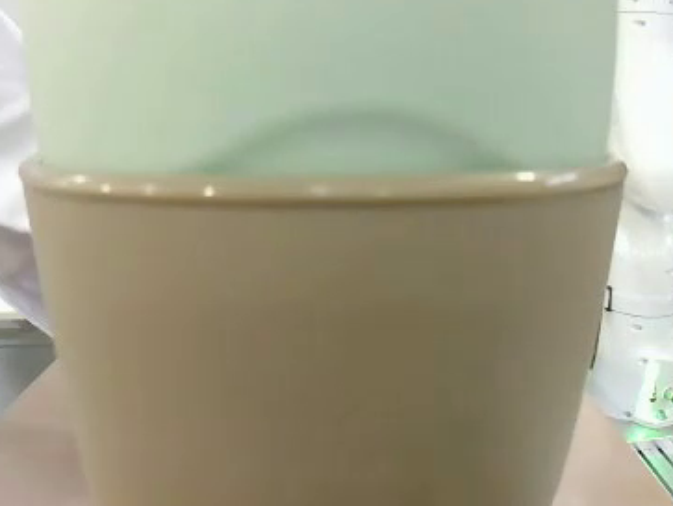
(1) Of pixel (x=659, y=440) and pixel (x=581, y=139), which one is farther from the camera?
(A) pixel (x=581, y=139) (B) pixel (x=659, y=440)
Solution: (B) pixel (x=659, y=440)
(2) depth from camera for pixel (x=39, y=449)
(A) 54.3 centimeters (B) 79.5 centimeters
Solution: (A) 54.3 centimeters
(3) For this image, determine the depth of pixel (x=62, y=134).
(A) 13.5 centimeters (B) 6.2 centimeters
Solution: (B) 6.2 centimeters
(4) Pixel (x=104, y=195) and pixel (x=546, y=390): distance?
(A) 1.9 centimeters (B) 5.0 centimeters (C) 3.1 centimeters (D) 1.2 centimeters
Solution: (B) 5.0 centimeters
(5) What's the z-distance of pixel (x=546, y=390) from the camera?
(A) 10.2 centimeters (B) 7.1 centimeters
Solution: (B) 7.1 centimeters
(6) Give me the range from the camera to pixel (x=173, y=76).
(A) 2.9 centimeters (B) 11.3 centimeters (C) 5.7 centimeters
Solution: (C) 5.7 centimeters
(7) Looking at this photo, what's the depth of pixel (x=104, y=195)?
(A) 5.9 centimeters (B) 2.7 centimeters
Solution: (A) 5.9 centimeters
